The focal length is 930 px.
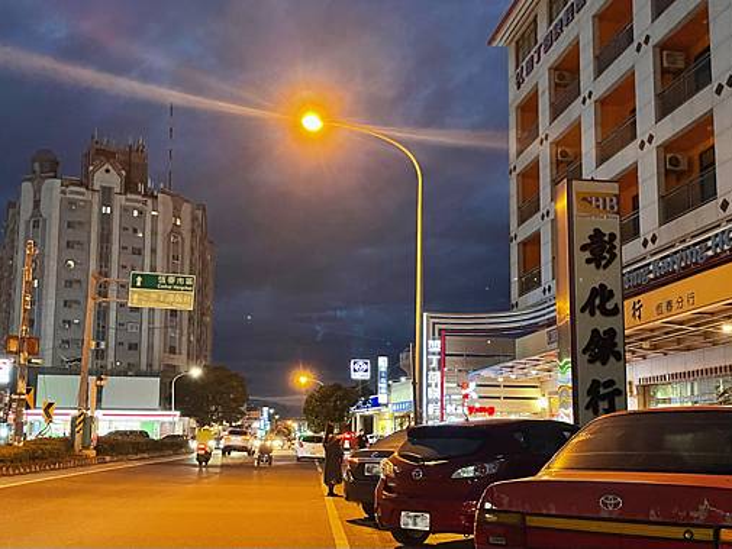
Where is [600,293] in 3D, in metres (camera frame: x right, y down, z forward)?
(3.45, 0.28, 13.79)

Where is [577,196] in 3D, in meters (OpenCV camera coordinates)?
(3.18, -1.18, 14.10)

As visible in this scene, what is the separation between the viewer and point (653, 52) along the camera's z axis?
24.3 m

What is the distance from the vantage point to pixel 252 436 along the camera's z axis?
196ft

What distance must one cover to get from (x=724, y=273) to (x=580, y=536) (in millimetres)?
10707

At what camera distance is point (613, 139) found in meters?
26.9

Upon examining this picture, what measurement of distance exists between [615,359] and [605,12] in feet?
57.4

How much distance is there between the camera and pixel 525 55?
3562 centimetres

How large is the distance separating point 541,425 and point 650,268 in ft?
31.7

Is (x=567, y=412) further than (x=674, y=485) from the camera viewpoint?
Yes

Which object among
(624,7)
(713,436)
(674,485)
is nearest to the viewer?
(674,485)

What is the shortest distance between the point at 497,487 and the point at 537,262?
2910cm

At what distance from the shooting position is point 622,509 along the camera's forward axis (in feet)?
17.7

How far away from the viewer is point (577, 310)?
1362 cm

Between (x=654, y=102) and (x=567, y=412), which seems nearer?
(x=567, y=412)

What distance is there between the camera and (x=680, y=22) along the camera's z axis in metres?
22.9

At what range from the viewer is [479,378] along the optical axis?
3551 cm

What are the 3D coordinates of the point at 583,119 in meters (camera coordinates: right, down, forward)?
(6.58, -4.70, 28.39)

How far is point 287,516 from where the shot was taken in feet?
49.7

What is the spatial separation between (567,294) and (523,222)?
66.4ft

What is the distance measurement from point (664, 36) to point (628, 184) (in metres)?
4.76

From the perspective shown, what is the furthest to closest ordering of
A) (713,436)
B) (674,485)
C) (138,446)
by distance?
(138,446) → (713,436) → (674,485)
